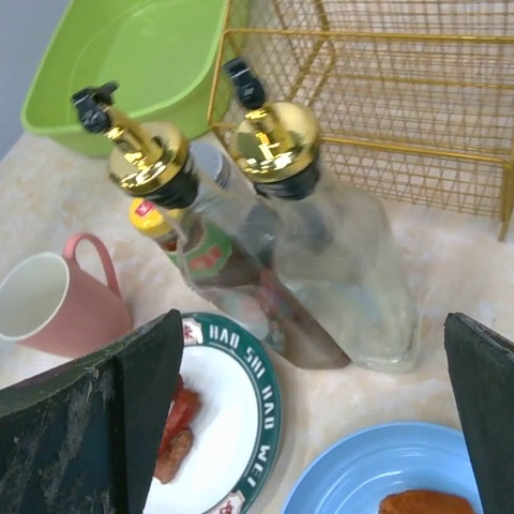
[request] If someone wrongly assumed the pink mug and the gold pourer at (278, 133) were equally far from the camera, would they underestimate or overestimate how big the gold pourer is compared with the pink mug?
[reply] overestimate
[request] From the camera's spot, on which side of the pink mug should I tell someone to look for the gold pourer, left or right?
[reply] right
[request] If a portrait-mode effect kept the foreground crisp and blurred the background, which of the gold pourer or the pink mug would end up blurrier?
[reply] the pink mug
[request] Printing this photo line by line beginning at the top, would the gold pourer start printing earlier than the pink mug?
[reply] yes
[request] Turned a quarter turn clockwise, would the gold pourer sit above the pink mug in the picture?
[reply] no
[request] Sweeping upward from the bottom border of the picture, would the gold pourer be reached after the pink mug?
[reply] yes
